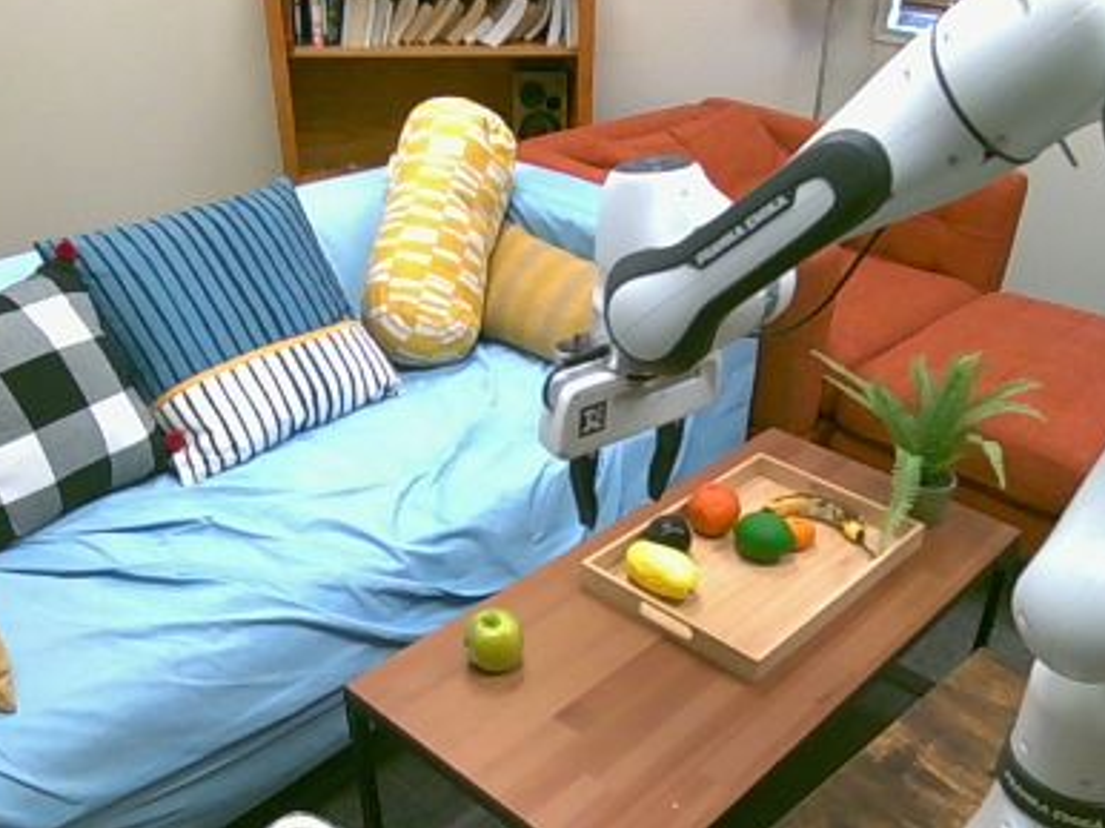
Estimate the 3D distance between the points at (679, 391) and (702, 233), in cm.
28.0
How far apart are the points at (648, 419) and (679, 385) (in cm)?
4.6
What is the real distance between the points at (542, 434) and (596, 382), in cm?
6.9
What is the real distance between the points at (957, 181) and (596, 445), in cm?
40.7
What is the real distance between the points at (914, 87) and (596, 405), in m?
0.398
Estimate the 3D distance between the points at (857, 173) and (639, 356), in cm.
21.5
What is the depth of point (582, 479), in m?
1.094
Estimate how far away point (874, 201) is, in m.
0.769
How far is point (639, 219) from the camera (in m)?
0.947
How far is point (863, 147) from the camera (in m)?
0.754
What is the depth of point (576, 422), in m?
1.035
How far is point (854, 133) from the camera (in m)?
0.758
